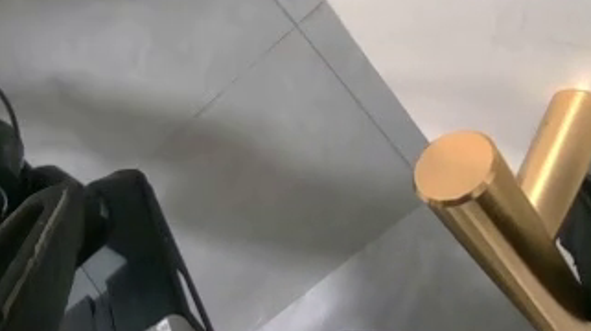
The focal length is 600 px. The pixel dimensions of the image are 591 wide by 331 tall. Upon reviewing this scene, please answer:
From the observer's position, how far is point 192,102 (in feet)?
2.328

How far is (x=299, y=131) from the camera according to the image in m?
0.778

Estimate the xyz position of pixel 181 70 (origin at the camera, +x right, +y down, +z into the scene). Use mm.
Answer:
(-128, -105, 679)

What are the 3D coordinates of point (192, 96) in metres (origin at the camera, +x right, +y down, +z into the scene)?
(-0.120, -0.079, 0.704)

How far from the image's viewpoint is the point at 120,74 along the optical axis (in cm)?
66.5

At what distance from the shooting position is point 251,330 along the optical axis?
3.392 ft

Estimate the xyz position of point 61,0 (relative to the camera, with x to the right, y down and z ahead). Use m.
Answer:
(-0.231, -0.161, 0.598)

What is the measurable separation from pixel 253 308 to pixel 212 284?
10.2cm

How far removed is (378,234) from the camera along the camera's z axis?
3.110 feet

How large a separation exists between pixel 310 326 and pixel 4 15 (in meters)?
0.626

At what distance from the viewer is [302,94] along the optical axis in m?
0.741

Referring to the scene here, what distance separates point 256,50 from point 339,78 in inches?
4.44

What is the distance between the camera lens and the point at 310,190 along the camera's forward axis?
849 mm

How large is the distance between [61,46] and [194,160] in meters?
0.213

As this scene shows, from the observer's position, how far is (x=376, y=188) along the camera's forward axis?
880mm

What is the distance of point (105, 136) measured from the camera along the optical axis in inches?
28.01

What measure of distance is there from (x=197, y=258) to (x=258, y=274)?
110 mm

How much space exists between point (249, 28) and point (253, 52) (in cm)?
3.0
